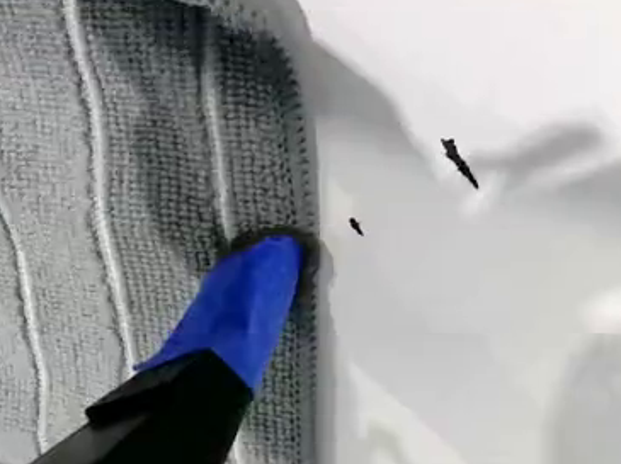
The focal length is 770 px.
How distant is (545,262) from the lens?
119 millimetres

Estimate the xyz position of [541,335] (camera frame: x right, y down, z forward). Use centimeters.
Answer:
(3.7, 1.7, 12.4)

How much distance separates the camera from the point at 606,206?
11.0cm

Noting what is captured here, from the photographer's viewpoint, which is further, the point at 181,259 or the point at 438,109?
the point at 181,259

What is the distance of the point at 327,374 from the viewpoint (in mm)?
149

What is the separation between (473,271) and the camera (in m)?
0.125

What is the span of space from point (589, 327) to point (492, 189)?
27 millimetres

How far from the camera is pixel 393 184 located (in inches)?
4.91

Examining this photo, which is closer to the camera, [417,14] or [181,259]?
[417,14]

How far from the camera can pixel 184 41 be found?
13.8 cm

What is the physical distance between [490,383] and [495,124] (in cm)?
4.6

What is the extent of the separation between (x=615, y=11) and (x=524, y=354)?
5.7 cm

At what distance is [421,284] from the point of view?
0.130 m

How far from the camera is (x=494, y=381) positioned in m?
0.131

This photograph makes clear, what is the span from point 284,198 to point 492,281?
4.0 centimetres

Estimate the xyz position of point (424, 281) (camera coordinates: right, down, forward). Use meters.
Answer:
(0.019, 0.008, 0.130)

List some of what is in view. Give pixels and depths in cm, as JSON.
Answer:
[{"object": "towel", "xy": [24, 206], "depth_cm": 17.4}]
